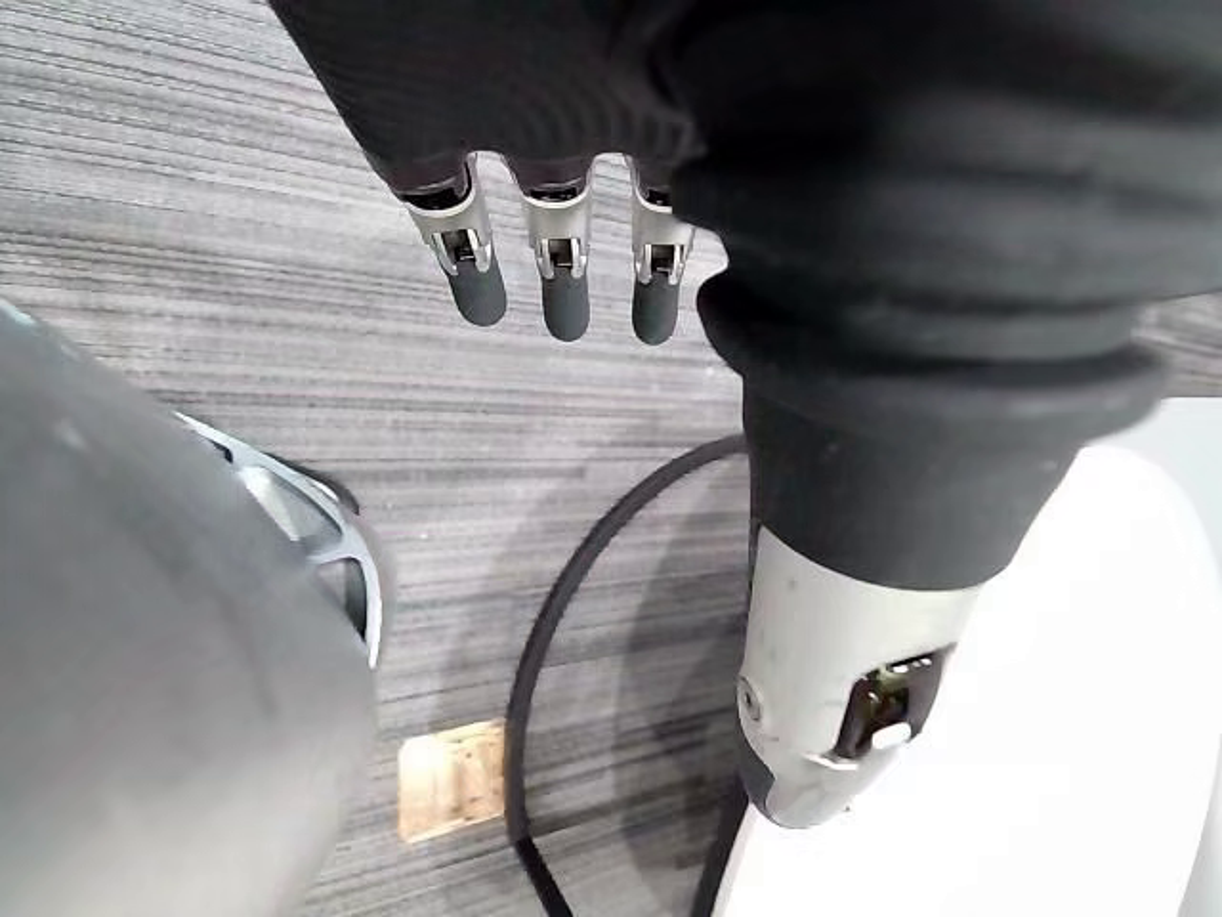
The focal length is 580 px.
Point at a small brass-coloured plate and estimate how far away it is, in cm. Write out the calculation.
Pixel: (451, 778)
Opposite edges: (400, 782), (501, 782)
Apparent size = 501 − 400 = 101 px
Physical size ≈ 10.9 cm
Depth = focal length × physical size / apparent size = 580 × 10.9 / 101 = 62.6 cm
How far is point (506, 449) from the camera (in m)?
0.624
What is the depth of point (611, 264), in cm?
66.0
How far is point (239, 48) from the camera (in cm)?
49.2
